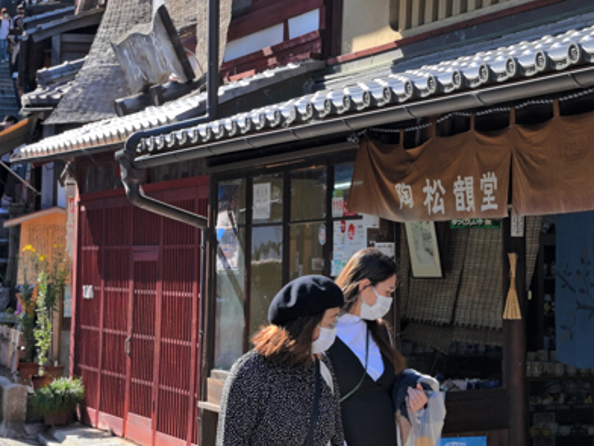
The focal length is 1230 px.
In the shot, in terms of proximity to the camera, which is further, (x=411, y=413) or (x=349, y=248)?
(x=349, y=248)

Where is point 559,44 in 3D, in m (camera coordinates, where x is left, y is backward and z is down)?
(-1.41, -6.54, -0.95)

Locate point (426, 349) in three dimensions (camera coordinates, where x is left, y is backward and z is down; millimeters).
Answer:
(-1098, -10351, 1073)

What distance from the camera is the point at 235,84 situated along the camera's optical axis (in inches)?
525

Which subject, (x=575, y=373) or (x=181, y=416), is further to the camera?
(x=181, y=416)

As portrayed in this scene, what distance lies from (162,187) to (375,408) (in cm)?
951

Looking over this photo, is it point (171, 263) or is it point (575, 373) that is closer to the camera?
point (575, 373)

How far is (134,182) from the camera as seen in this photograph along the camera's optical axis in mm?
13481

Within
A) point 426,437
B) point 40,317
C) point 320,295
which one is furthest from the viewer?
point 40,317

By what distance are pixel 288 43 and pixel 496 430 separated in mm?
5418

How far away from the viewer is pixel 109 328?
1769cm

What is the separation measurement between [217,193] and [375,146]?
158 inches

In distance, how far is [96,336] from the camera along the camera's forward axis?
18201 mm

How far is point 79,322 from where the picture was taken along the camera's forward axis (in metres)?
19.0

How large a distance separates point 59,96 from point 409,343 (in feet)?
34.4

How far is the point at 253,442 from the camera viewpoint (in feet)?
17.9

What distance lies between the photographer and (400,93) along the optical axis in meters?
7.95

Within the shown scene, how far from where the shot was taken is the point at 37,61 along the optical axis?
98.3 ft

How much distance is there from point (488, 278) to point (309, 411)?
4.38 meters

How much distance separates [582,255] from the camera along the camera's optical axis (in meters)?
10.1

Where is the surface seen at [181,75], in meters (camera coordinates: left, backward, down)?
(1.41, -15.58, -1.82)

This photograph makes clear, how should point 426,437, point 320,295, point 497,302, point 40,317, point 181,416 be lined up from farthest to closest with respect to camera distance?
1. point 40,317
2. point 181,416
3. point 497,302
4. point 426,437
5. point 320,295

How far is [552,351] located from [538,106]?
3503mm
